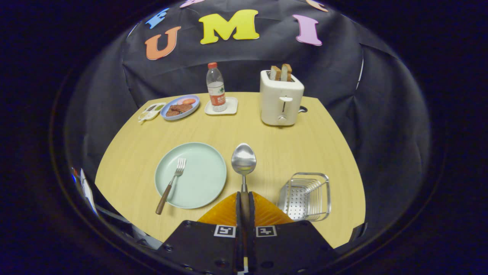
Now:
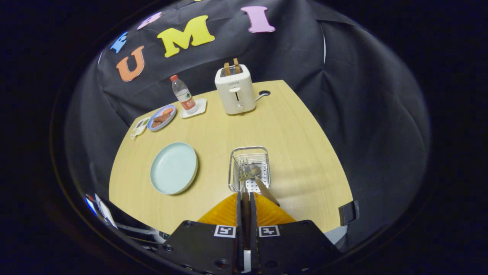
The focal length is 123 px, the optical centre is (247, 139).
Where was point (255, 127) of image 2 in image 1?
[294, 145]
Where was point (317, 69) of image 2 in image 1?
[348, 93]
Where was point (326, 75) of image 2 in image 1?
[355, 102]
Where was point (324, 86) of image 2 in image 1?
[350, 113]
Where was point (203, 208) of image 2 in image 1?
hidden
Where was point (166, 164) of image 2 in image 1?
[179, 167]
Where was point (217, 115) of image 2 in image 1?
[249, 120]
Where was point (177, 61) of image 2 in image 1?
[212, 51]
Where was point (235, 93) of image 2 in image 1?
[284, 103]
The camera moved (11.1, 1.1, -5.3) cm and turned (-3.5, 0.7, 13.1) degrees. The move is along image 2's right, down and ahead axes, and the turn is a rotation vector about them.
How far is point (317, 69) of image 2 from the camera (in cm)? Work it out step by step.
In image 1: (348, 93)
Lens distortion: too large to triangulate
Estimated depth ~ 64.2 cm
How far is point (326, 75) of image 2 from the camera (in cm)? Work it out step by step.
In image 1: (355, 102)
Lens distortion: too large to triangulate
Estimated depth ~ 61.7 cm
